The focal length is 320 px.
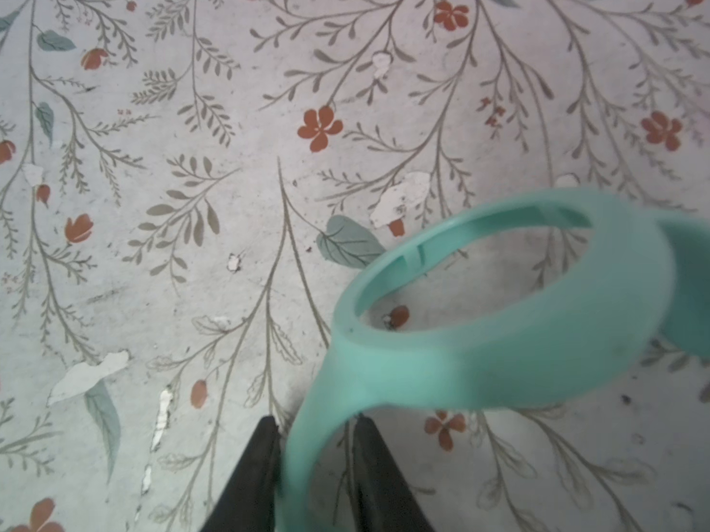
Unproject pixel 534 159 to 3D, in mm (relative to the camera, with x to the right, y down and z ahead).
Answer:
(65, -37, 128)

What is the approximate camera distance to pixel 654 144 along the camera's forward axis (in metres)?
0.130

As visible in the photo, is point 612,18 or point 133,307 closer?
point 133,307

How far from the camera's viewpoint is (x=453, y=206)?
122 mm

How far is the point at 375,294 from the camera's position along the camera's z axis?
0.367ft

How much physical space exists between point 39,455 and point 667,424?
0.647 ft

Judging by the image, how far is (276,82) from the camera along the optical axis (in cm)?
13.4

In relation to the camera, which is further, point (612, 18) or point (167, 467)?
point (612, 18)

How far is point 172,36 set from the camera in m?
0.139

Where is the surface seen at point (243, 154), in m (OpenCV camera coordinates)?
(-0.046, -0.042, 0.125)

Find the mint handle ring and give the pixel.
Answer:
[508,362]

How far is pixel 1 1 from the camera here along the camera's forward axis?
0.144 metres

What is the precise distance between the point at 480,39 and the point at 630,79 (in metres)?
0.058

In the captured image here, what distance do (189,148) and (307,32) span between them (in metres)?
0.072

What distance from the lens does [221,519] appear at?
6.0 cm

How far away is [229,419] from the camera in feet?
0.338

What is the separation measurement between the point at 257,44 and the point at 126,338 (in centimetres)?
12.8
